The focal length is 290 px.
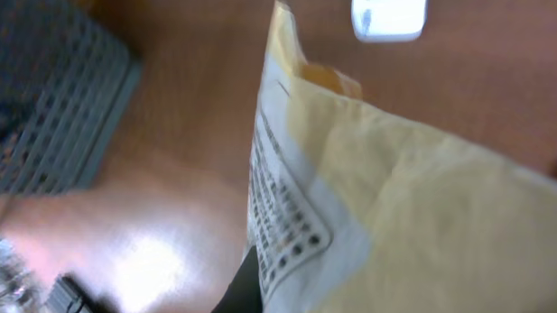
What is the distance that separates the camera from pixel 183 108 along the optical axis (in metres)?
0.564

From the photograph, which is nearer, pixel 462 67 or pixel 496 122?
pixel 496 122

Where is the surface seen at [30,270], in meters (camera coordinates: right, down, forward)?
(-0.573, 0.263, 0.663)

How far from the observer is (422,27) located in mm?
400

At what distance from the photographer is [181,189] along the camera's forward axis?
0.521 m

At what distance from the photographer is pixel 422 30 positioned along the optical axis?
400mm

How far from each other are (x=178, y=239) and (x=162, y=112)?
0.842 ft

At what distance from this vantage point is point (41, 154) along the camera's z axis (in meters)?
0.526

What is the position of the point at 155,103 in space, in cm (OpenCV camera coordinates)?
(-25.6, -11.1, 60.3)

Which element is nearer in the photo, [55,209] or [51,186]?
[51,186]

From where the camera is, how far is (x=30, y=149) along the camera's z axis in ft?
1.666

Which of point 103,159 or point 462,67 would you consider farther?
point 103,159

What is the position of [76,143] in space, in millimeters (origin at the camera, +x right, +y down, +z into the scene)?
(-406, -25, 577)

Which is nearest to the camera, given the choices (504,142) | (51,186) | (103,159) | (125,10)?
(504,142)

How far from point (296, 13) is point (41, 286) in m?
0.777

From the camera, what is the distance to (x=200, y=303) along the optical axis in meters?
0.453

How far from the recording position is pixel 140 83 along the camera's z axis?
25.22 inches

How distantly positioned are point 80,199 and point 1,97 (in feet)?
0.892

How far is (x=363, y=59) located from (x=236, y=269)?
1.190ft

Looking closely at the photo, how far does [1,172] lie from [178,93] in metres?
0.325

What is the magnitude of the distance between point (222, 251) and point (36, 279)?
510 millimetres

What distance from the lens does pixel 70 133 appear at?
1.828 ft

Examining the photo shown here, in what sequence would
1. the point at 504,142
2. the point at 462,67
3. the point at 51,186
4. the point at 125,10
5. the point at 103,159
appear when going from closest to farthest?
the point at 504,142
the point at 462,67
the point at 51,186
the point at 103,159
the point at 125,10
